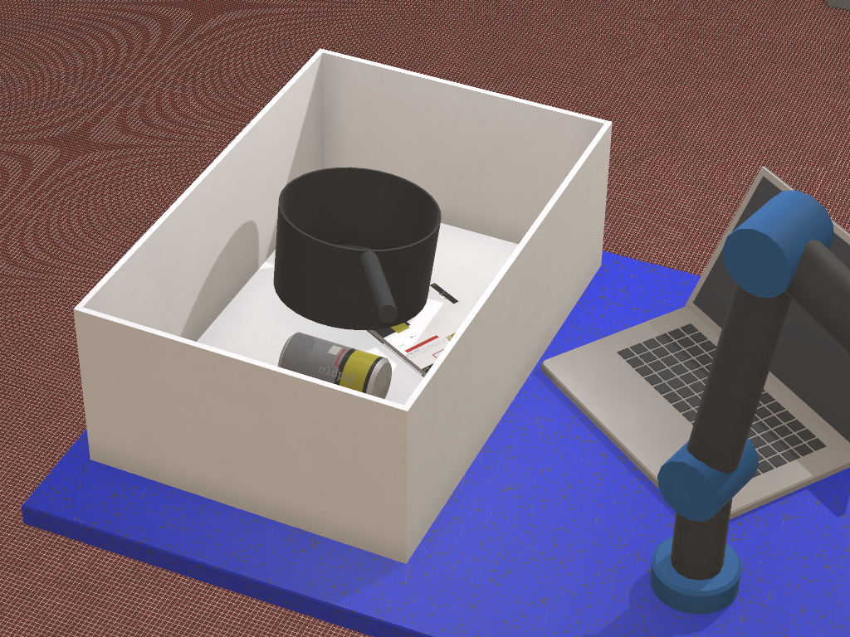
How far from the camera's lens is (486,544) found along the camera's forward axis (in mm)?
2405

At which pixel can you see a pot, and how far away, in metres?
(355, 223), 2.784 metres

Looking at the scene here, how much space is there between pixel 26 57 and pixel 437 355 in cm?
211.2

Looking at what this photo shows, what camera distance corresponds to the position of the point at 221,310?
2.716 m

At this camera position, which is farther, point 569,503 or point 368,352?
point 368,352

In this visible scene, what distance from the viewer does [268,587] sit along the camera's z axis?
7.726 ft

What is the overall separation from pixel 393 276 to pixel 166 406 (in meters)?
0.359

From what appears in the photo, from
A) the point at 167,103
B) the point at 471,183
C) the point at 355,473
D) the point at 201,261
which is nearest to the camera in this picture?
the point at 355,473

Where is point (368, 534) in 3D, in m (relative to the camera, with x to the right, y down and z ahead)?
(-0.062, 0.236, 2.378)

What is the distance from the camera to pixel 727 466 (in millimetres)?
2214

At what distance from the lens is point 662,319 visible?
8.868 feet

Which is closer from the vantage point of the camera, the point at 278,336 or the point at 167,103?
the point at 278,336

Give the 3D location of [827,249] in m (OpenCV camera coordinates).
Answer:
(0.373, -0.064, 2.020)

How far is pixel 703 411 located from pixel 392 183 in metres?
0.699

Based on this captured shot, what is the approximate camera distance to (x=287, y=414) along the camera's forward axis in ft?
7.618

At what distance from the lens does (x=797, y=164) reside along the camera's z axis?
4218 mm

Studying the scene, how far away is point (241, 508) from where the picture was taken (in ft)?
8.015

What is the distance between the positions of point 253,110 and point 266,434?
81.47 inches
